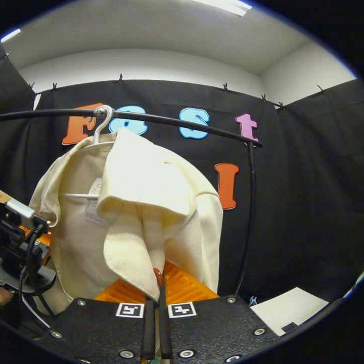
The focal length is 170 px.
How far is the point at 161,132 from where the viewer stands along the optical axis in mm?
940

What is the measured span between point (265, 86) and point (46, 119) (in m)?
2.51

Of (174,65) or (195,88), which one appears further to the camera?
(174,65)

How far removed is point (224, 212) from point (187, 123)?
785 mm

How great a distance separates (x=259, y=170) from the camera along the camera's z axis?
3.363 ft

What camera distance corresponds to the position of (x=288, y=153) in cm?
107.5

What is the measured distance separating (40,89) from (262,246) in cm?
238.9

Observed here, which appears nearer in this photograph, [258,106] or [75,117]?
[75,117]

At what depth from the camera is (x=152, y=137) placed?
3.052ft

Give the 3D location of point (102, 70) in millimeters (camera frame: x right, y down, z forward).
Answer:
(-690, -1252, 1072)

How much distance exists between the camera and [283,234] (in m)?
0.99

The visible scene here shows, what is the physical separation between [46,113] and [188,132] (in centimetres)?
83.0

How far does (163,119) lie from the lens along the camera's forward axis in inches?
13.11

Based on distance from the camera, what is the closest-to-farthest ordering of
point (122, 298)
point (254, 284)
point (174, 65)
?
1. point (122, 298)
2. point (254, 284)
3. point (174, 65)

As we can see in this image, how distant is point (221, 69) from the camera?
1.42m

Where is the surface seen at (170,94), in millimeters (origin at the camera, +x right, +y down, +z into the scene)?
(-55, -695, 979)

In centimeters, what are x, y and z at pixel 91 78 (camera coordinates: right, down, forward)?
(-78.1, -112.5, 104.1)

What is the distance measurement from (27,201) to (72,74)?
1413 millimetres

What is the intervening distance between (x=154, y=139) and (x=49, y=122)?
78.2cm

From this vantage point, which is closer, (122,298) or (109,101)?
(122,298)

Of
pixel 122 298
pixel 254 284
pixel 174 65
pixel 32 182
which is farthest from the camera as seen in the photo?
pixel 174 65

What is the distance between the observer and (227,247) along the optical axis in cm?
98.6

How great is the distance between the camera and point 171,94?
3.216 ft
